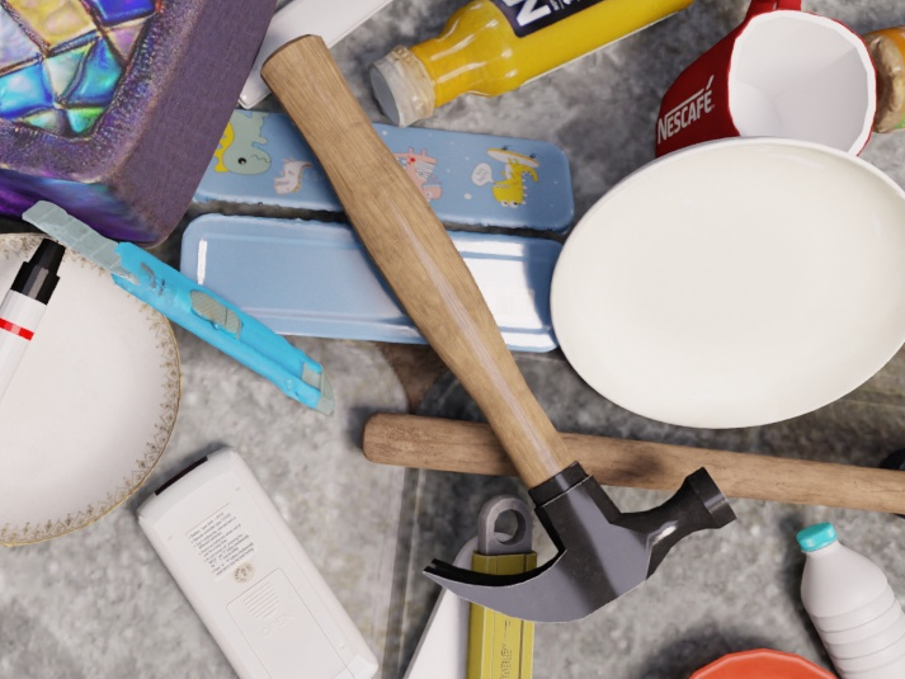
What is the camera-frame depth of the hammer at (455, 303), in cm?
56.1
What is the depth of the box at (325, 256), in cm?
61.2
